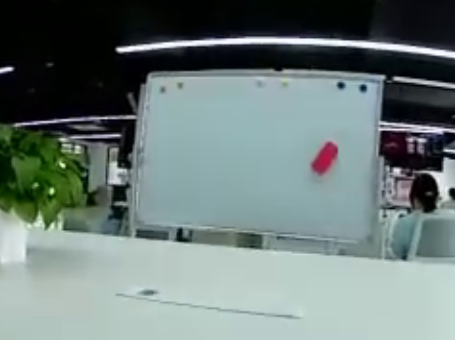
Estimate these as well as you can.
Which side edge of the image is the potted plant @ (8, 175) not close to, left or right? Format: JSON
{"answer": "right"}
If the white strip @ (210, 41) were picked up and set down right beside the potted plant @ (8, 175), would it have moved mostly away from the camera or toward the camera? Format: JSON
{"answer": "toward the camera"}
